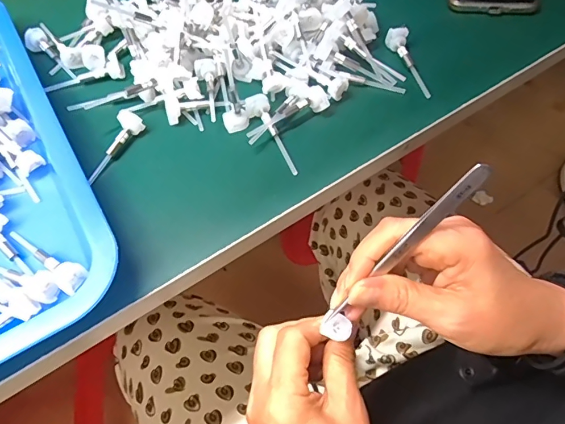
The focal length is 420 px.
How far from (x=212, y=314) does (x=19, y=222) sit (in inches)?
11.58

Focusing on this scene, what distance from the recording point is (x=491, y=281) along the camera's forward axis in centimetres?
23.0

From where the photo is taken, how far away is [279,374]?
0.240 meters

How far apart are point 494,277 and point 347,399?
10.9 cm

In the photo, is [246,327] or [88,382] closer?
[246,327]

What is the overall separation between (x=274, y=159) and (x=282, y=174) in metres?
0.013

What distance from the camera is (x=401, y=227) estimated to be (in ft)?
0.770

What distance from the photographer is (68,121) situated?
329 millimetres

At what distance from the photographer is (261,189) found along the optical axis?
296 millimetres

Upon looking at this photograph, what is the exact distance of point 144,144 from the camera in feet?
1.040

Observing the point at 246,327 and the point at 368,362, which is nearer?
the point at 368,362

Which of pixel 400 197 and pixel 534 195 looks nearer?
pixel 400 197

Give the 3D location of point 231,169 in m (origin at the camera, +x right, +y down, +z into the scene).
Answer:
(-0.037, -0.031, 0.305)

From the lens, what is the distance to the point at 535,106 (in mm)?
1178

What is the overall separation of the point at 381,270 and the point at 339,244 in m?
0.345

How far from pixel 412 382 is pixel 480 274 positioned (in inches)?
10.06

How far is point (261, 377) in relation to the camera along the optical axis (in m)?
0.255

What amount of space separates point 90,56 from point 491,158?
106.3cm

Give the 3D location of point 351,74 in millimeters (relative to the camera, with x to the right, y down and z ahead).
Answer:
(55, -109, 336)

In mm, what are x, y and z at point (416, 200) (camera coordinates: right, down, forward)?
(179, -16, 566)

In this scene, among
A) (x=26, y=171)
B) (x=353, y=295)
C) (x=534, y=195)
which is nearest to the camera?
(x=353, y=295)

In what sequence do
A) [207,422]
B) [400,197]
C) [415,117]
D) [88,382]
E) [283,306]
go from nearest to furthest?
[415,117]
[207,422]
[400,197]
[88,382]
[283,306]

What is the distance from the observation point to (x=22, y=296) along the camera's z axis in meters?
0.240
